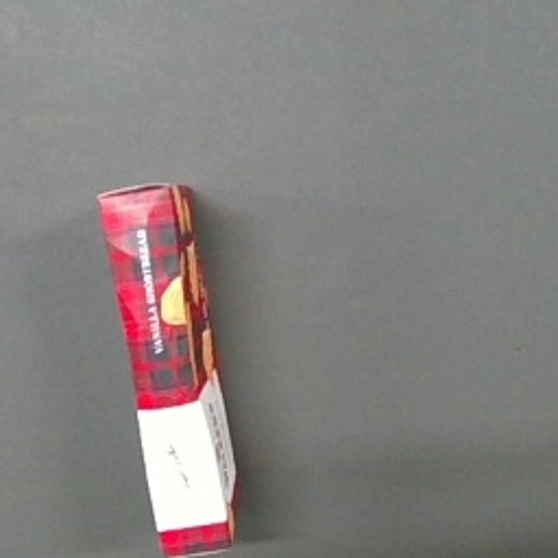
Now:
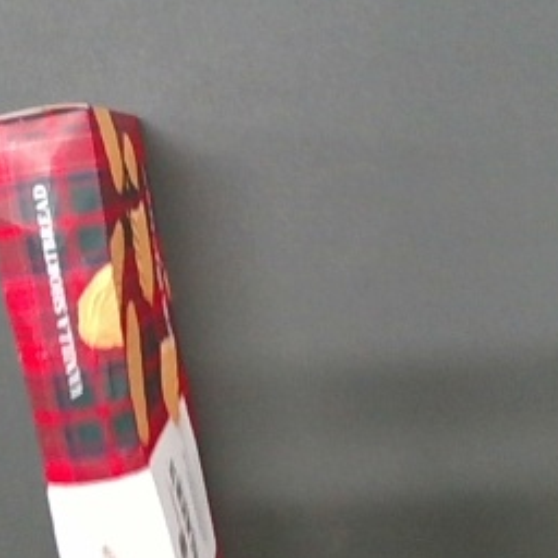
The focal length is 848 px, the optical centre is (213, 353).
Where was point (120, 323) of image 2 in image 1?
[184, 312]
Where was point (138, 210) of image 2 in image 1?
[191, 245]
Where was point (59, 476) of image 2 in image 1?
[146, 403]
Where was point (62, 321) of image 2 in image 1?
[151, 308]
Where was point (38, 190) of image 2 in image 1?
[140, 233]
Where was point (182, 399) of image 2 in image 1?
[214, 370]
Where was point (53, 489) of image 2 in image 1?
[141, 411]
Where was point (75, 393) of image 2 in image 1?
[158, 351]
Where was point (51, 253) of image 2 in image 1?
[146, 269]
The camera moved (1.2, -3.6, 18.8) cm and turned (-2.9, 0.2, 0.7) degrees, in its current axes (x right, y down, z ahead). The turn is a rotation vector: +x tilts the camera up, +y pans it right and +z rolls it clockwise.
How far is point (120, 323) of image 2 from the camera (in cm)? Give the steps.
Same point in image 1: (184, 312)
Lens distortion: small
Without the rotation = (184, 312) rotated by (2.9, -0.2, -0.7) degrees = (180, 269)
Parallax in x = 180 - 120 = 60 px
Pixels from centre = 180 - 213 = -33 px
Depth = (focal length * move right - pixels from centre * move ahead) / parallax = (848 * 1.2 - (-33) * 18.8) / 60 = (1017.6 - (-620.4)) / 60 = 1638 / 60 = 27.3 cm
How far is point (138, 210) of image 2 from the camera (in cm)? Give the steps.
Same point in image 1: (191, 245)
Lens distortion: small
Without the rotation = (191, 245) rotated by (2.9, -0.2, -0.7) degrees = (186, 201)
Parallax in x = 186 - 138 = 48 px
Pixels from centre = 186 - 213 = -27 px
Depth = (focal length * move right - pixels from centre * move ahead) / parallax = (848 * 1.2 - (-27) * 18.8) / 48 = (1017.6 - (-507.6)) / 48 = 1525.2 / 48 = 31.8 cm
